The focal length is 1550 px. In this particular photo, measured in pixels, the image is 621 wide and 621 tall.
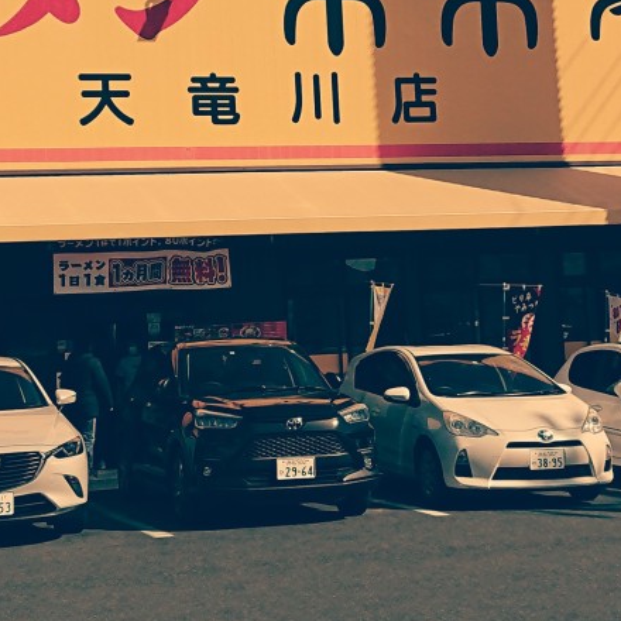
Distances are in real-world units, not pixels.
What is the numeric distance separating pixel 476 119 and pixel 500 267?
7.57ft

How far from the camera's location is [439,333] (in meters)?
22.5

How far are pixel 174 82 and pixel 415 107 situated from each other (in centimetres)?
347

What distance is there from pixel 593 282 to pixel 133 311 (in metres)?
7.04

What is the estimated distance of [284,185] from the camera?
20187mm

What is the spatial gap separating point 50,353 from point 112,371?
2.82 feet

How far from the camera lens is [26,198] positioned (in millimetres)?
18972

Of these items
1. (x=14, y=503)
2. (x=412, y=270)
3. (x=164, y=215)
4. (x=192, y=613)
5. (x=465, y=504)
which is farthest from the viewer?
(x=412, y=270)

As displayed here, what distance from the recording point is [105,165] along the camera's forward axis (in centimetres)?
2001

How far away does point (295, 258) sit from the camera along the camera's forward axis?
21.8 m

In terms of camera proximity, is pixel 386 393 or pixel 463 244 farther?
pixel 463 244

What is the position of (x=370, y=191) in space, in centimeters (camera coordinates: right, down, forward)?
(79, -157, 2027)

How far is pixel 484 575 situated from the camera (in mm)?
11446

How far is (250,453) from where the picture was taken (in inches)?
549

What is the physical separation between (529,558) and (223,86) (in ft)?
33.5

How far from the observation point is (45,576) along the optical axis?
471 inches

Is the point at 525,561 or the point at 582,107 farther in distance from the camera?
the point at 582,107

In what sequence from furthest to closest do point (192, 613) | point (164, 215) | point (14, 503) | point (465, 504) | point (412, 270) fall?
point (412, 270) > point (164, 215) > point (465, 504) > point (14, 503) > point (192, 613)

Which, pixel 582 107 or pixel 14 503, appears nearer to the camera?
pixel 14 503

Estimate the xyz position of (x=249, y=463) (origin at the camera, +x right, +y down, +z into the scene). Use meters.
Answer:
(-0.54, 1.35, 13.91)

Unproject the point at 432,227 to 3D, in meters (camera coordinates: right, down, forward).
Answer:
(1.54, -1.04, 19.46)

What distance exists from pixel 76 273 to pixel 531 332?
688 centimetres

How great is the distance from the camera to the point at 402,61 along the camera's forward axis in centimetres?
2143
